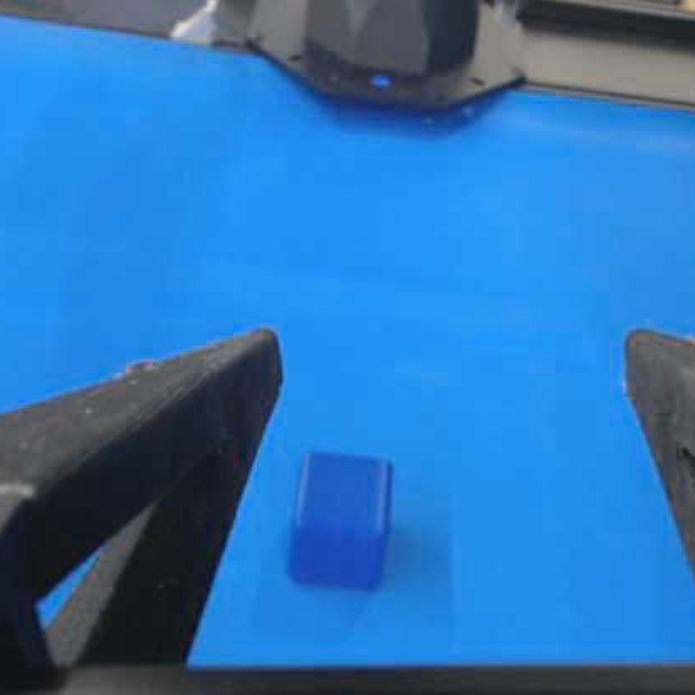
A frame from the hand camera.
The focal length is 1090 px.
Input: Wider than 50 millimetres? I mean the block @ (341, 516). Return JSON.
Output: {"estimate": false}
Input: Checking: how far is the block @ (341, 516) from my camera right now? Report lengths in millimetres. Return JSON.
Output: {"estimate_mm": 426}
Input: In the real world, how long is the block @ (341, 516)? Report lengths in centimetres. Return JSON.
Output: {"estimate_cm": 5.4}
